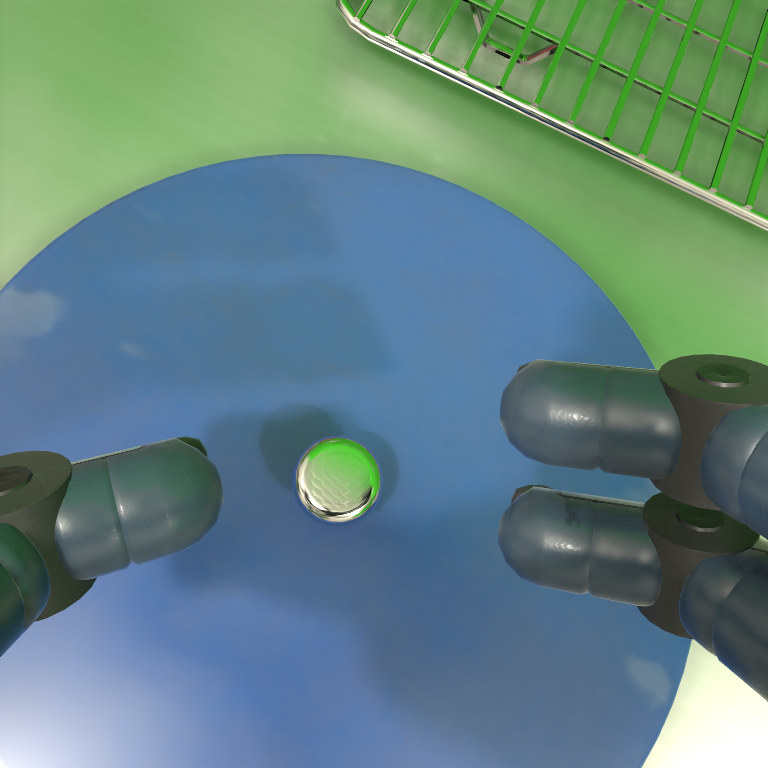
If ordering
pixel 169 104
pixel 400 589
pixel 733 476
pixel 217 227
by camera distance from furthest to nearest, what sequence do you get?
pixel 169 104, pixel 217 227, pixel 400 589, pixel 733 476

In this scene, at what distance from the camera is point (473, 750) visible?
16.3 centimetres

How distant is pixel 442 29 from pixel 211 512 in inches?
7.22

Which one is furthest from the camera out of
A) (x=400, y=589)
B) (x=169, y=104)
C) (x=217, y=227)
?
(x=169, y=104)

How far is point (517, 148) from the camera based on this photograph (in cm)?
23.9

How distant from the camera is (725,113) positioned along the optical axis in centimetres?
25.8

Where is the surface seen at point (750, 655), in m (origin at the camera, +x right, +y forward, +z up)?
(0.046, 0.090, -0.034)

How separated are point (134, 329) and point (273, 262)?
41mm

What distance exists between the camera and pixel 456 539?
17.7 centimetres

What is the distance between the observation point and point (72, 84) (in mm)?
220

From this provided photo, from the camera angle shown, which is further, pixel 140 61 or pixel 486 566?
pixel 140 61

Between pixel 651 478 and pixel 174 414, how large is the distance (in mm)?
118

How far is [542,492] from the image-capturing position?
114 mm

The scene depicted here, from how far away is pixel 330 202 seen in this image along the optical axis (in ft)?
0.663

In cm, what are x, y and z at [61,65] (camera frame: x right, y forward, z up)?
(-10.1, 22.2, 10.0)

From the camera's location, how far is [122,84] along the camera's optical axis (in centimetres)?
22.3

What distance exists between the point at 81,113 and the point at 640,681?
8.86 inches

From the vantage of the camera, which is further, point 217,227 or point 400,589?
point 217,227

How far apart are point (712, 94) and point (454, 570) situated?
7.96 inches

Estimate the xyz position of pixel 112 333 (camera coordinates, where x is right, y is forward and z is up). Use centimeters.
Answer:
(-6.9, 18.1, 1.3)

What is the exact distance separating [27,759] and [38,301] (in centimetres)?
10.6

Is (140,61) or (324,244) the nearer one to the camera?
(324,244)

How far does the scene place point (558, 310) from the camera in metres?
0.203
